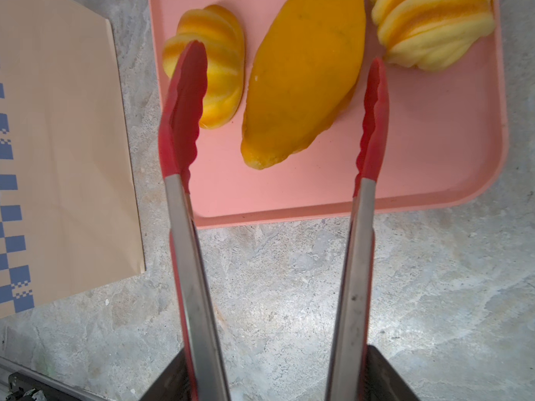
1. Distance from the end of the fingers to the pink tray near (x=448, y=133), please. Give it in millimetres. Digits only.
170
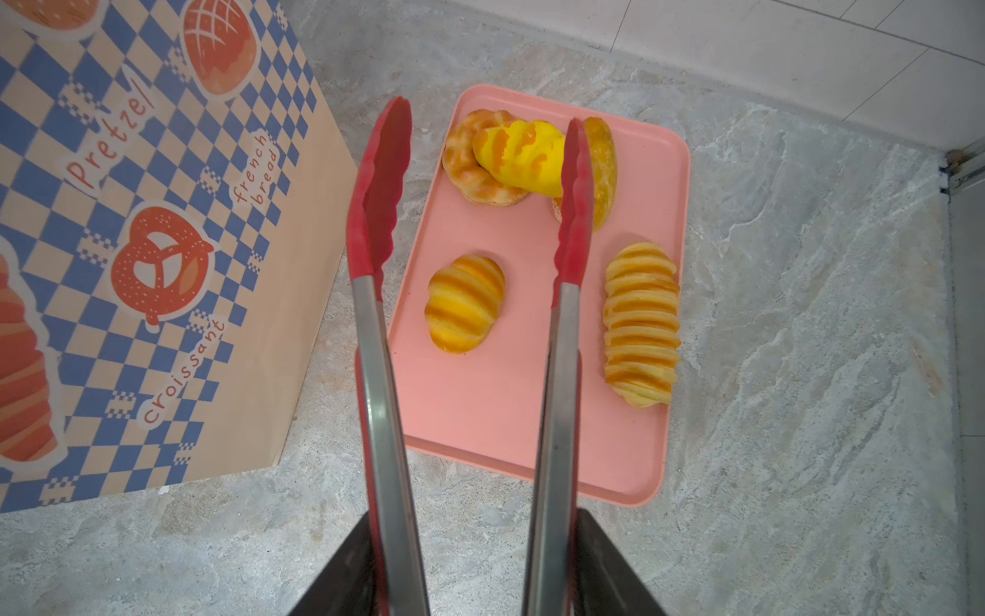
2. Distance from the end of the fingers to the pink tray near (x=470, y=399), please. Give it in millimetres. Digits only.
226
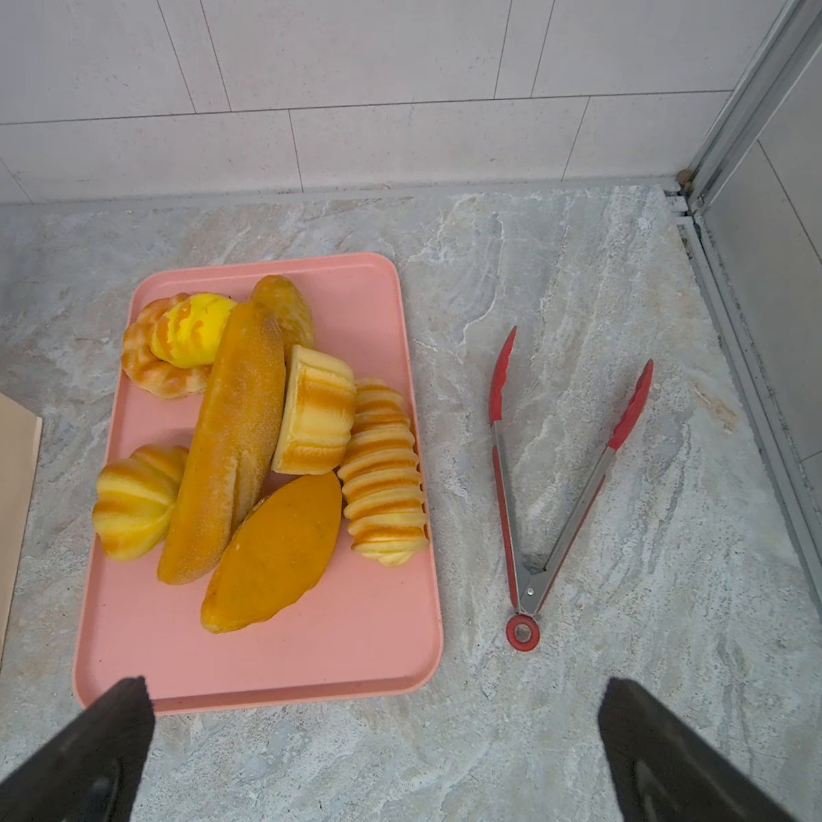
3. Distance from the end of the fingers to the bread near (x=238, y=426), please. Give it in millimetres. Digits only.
241
